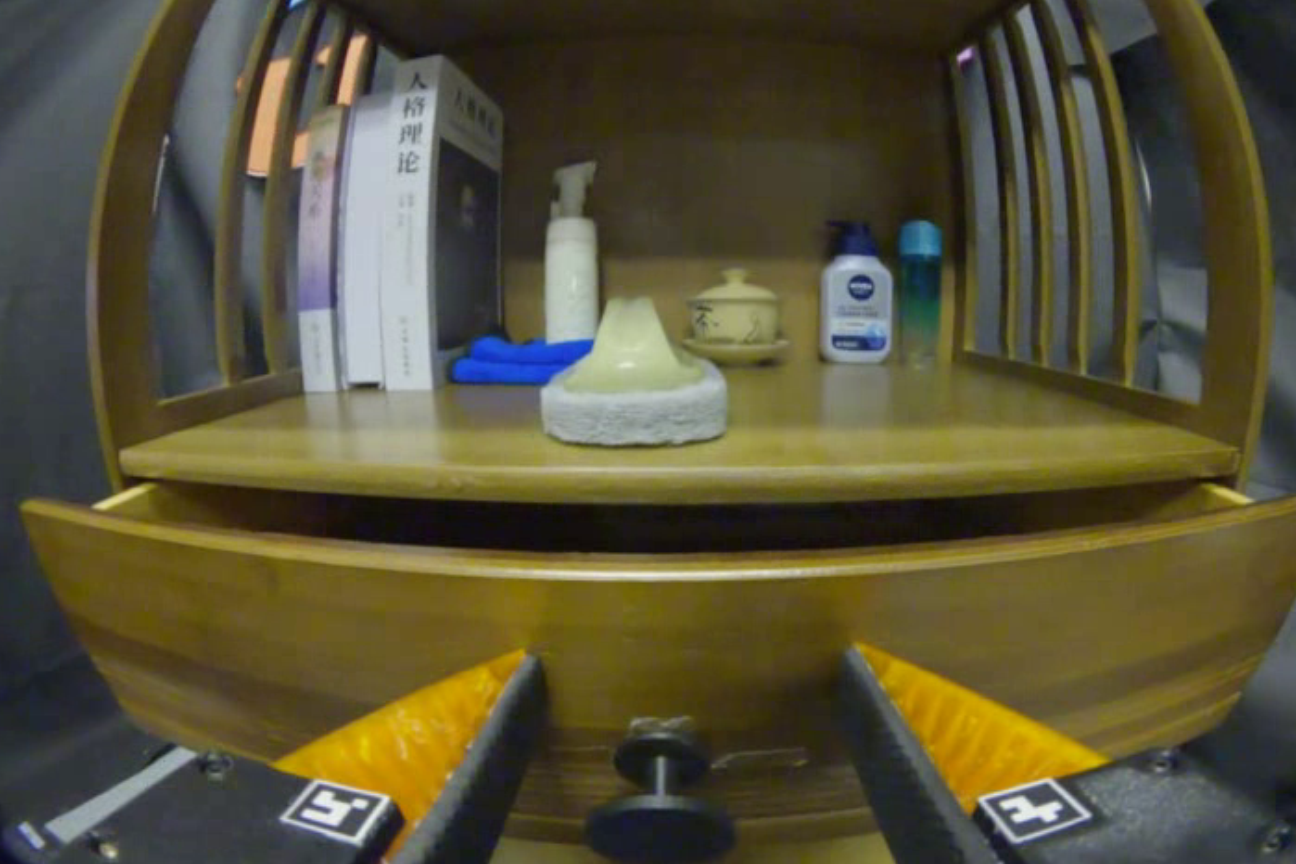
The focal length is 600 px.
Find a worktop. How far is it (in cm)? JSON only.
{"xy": [683, 453], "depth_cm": 20.7}
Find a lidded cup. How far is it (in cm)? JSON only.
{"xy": [736, 314], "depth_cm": 44.1}
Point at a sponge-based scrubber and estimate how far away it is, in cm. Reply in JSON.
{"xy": [635, 382], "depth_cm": 21.6}
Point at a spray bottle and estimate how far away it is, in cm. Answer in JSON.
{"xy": [571, 256], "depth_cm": 46.2}
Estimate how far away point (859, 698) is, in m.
0.123
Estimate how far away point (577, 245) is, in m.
0.461
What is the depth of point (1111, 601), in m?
0.144
